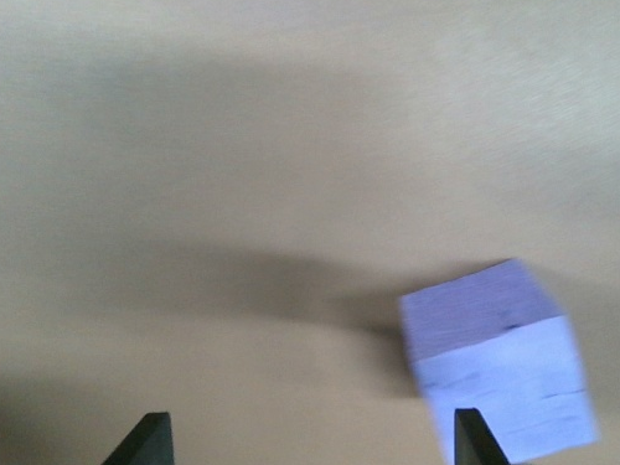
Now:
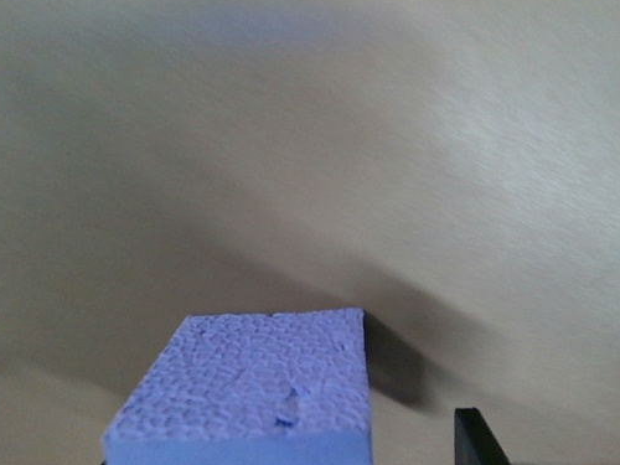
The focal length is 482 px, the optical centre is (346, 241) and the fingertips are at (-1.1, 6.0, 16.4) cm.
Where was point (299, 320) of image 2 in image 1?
[477, 277]
